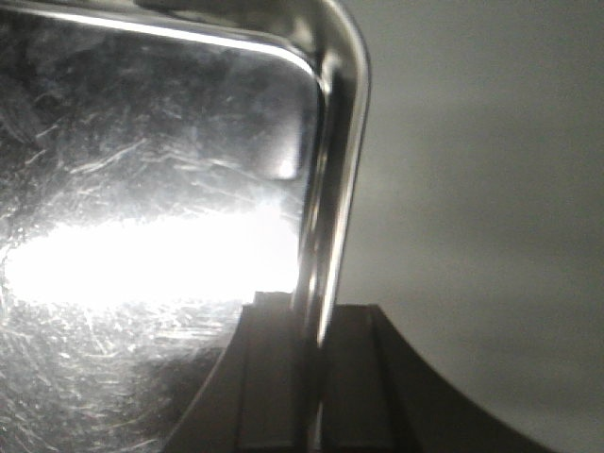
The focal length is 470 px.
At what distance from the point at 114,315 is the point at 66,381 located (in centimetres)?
2.6

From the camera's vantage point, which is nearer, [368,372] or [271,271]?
[368,372]

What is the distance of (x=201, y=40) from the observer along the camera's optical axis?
0.155 metres

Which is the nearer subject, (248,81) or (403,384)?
(403,384)

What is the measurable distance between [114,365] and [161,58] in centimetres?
10.0

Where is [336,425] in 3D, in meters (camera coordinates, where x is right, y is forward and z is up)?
(0.006, 0.078, -0.036)

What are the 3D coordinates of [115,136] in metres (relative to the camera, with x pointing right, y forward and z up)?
(-0.060, 0.151, 0.024)

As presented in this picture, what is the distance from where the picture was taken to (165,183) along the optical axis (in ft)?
0.504

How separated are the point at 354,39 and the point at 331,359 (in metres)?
0.107

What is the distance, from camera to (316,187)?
15.4 centimetres

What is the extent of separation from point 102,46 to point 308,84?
67mm

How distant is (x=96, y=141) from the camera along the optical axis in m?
0.150

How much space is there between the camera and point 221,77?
6.18 inches

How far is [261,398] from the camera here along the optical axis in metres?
0.080

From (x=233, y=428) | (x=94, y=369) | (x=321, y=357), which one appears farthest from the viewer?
(x=94, y=369)

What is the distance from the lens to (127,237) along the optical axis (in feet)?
0.499

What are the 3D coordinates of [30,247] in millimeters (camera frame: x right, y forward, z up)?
(-85, 147, -12)

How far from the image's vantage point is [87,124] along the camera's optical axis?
150 mm

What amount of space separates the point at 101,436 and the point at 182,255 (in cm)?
6.3

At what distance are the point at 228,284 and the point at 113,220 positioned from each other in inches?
1.67

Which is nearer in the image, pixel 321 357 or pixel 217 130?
pixel 321 357

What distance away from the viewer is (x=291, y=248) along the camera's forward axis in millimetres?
160

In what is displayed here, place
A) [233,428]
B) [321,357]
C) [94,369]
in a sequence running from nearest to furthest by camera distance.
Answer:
[233,428] → [321,357] → [94,369]
